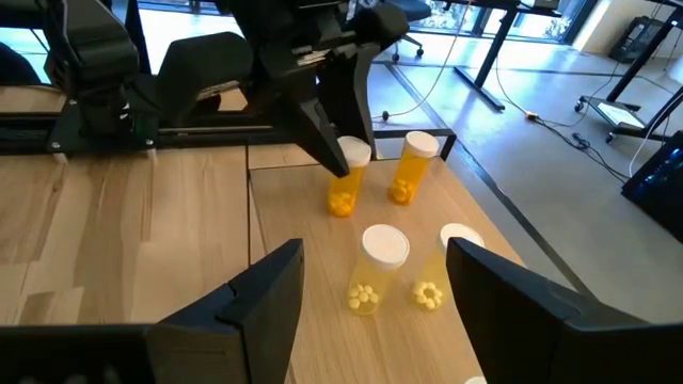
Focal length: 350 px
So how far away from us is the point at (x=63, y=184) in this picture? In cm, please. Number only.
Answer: 42.8
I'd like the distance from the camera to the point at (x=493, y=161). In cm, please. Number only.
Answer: 225.7
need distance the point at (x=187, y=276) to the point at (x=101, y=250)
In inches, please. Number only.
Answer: 3.9
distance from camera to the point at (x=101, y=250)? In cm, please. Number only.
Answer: 37.3
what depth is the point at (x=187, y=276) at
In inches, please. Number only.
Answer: 14.6
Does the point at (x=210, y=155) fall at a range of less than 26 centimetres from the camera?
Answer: no
